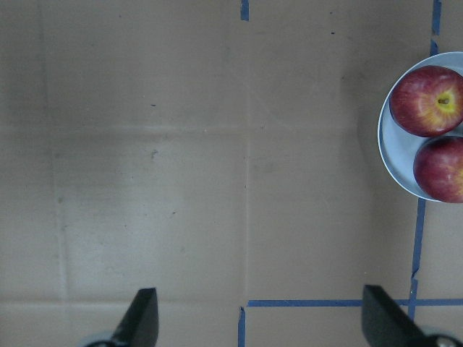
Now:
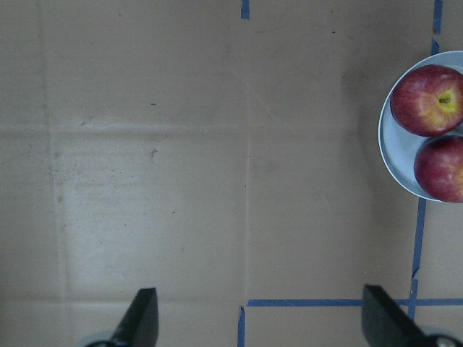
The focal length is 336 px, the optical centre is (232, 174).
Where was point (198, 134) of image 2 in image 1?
[198, 134]
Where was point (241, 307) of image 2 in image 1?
[241, 308]
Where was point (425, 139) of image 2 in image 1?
[424, 139]
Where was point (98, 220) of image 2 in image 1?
[98, 220]
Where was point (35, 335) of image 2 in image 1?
[35, 335]
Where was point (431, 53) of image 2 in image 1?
[430, 53]
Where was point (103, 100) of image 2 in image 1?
[104, 101]
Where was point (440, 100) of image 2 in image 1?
[439, 100]
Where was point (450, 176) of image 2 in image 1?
[449, 176]
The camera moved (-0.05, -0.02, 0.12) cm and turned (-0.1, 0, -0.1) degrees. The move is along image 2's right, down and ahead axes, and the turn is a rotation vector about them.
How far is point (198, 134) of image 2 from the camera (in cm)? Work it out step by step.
In image 1: (198, 134)
Lens distortion: small
Corrected for the turn = (198, 134) rotated by (0.1, 0, 0.1) degrees = (198, 133)
Shift in y = 133 - 134 = -1 px, too small to triangulate
Estimated depth ≈ 42.9 cm
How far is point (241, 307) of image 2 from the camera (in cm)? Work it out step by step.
In image 1: (241, 308)
Lens distortion: small
Corrected for the turn = (241, 308) rotated by (0.1, 0, 0.1) degrees = (241, 307)
Shift in x = 241 - 241 = 0 px, too small to triangulate
Estimated depth ≈ 46.7 cm
